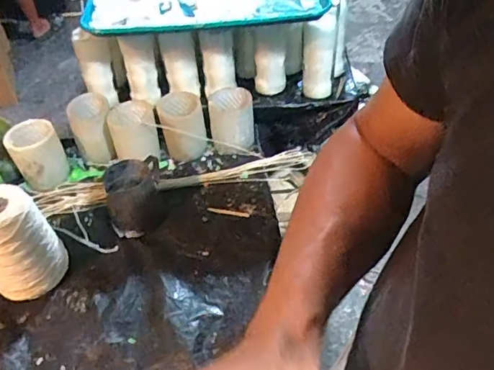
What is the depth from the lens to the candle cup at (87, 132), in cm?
98.3
